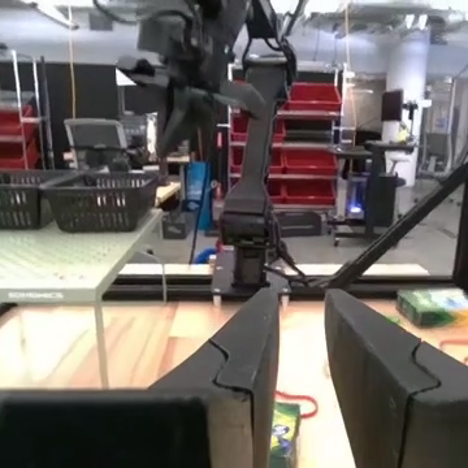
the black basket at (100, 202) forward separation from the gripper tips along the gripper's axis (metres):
0.353
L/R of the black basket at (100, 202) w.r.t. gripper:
left
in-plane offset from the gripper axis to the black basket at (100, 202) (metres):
0.193 to the left and 0.066 down
